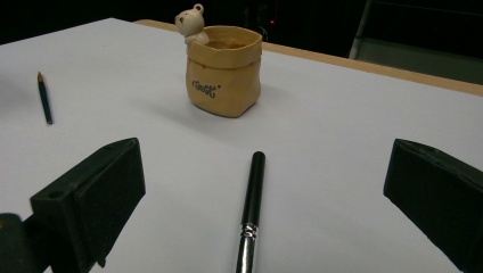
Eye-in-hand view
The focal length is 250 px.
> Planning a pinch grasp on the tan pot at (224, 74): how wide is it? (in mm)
Around 75 mm across.
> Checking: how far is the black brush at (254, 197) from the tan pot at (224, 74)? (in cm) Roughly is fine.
roughly 12 cm
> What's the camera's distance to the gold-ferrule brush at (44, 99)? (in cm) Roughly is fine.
It's about 29 cm away.
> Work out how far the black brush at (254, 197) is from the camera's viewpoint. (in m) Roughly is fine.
I'd estimate 0.18 m.
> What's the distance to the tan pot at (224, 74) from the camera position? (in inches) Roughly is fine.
That's 9 in.
